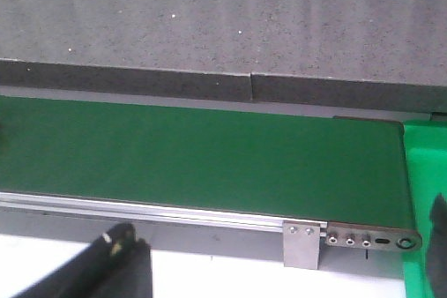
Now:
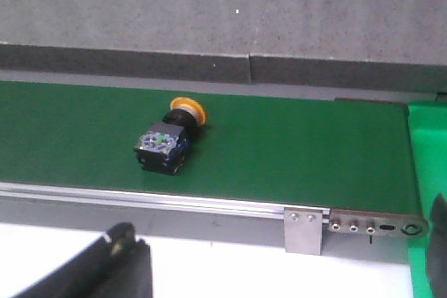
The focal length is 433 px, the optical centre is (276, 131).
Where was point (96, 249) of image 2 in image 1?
on the gripper
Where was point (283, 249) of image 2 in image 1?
[282, 263]
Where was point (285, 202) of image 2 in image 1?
[284, 215]
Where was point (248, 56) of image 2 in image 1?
[249, 75]
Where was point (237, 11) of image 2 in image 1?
[240, 31]
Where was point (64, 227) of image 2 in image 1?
[68, 239]
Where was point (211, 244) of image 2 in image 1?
[211, 258]
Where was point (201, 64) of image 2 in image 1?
[204, 82]
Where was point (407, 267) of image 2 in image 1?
[402, 282]
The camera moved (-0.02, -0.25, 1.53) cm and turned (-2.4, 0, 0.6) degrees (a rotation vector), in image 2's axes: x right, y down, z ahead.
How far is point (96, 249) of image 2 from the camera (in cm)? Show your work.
In image 1: it moves with the camera, so can't triangulate
Depth by eye ≈ 9.4 cm
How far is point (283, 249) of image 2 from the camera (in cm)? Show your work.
In image 1: (282, 263)
Lens distortion: small
With the camera's turn undone = (282, 263) rotated by (2.4, 0, -0.6) degrees = (283, 243)
Parallax in y = 243 − 249 = -6 px, too small to triangulate
Depth by eye ≈ 42.1 cm
